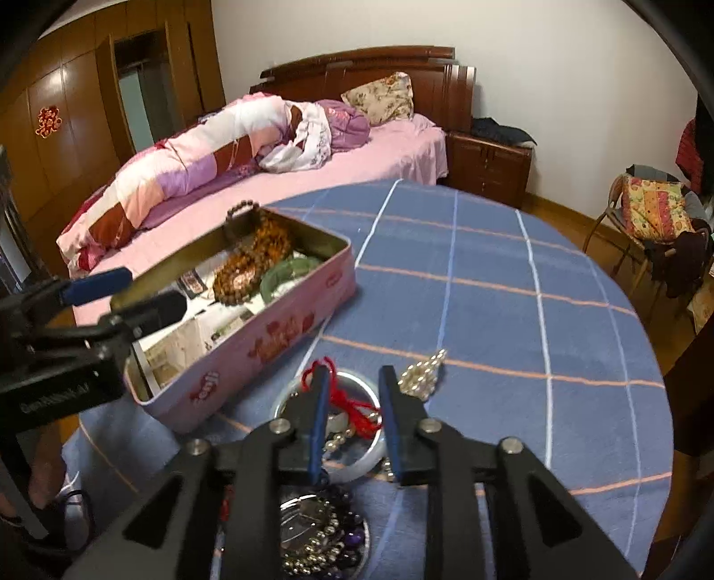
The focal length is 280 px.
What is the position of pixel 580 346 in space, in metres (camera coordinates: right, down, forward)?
(0.199, 0.036, 0.169)

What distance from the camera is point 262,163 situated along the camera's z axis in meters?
0.933

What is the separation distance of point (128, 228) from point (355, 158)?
910 millimetres

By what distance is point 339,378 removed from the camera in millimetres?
154

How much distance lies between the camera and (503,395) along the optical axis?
0.159m

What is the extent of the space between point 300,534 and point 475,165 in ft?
5.773

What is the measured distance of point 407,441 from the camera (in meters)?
0.073

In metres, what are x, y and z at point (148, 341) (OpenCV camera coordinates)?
(-0.188, 0.034, 0.208)

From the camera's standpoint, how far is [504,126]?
1.283 meters

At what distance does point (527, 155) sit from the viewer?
1.117 m

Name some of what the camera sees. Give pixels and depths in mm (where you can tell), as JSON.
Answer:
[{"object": "red cord", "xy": [354, 406]}, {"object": "pink tin", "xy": [250, 339], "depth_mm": 169}]

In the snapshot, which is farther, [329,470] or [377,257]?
[377,257]

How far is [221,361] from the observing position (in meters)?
0.155

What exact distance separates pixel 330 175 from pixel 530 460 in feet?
3.152

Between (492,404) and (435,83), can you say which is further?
(435,83)

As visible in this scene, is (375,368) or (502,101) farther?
(502,101)

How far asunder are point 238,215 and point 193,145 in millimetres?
803

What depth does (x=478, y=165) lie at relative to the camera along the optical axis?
1.346 meters
